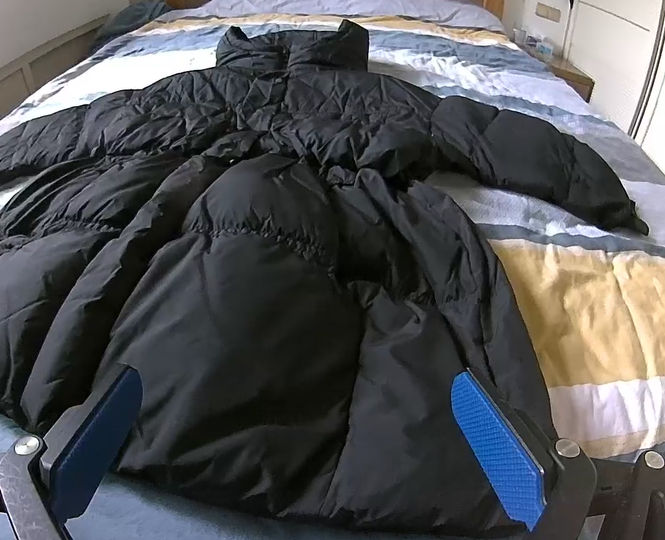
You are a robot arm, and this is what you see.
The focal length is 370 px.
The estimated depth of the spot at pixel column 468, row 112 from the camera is 48.2cm.
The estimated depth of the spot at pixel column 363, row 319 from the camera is 26.2cm.
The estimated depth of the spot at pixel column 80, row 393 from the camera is 17.8cm.
